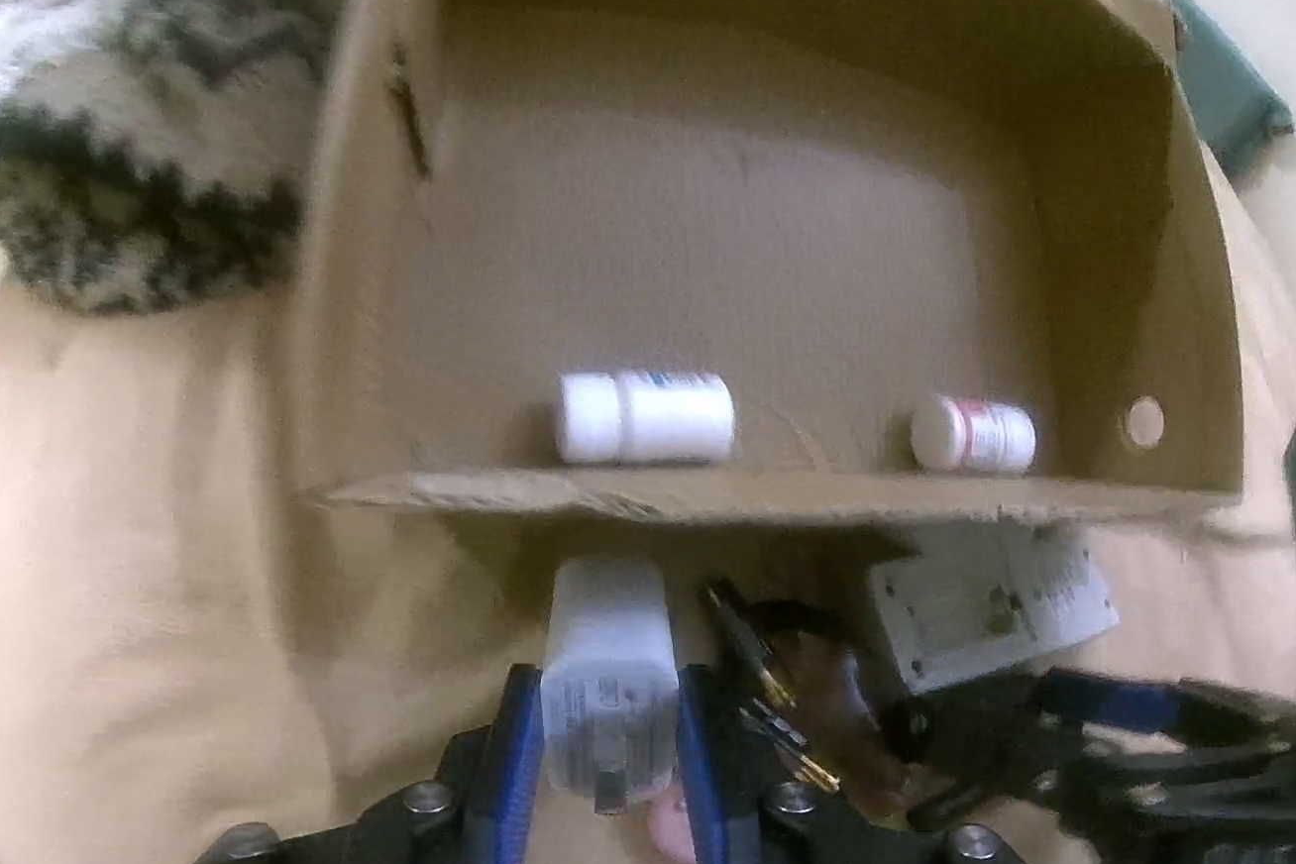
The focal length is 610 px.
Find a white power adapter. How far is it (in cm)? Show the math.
Location: (611, 675)
Edges: (541, 686), (678, 686)
Size in the image = 678 - 541 = 137 px
True size ≈ 2.6 cm
Distance from the camera = focal length × true size / size in the image = 610 × 2.6 / 137 = 11.6 cm
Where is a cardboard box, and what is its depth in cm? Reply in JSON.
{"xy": [715, 501], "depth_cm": 9.4}
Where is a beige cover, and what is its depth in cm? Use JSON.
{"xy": [121, 591], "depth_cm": 14.4}
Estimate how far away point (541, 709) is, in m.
0.112
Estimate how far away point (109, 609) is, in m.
0.142
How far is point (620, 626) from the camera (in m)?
0.123
